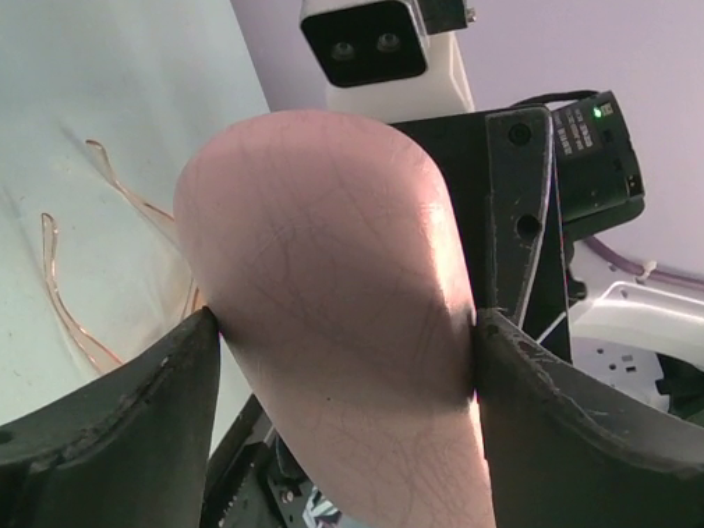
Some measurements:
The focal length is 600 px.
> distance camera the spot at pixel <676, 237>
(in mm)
757 mm
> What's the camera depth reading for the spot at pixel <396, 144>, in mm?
116 mm
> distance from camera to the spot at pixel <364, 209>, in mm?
115 mm
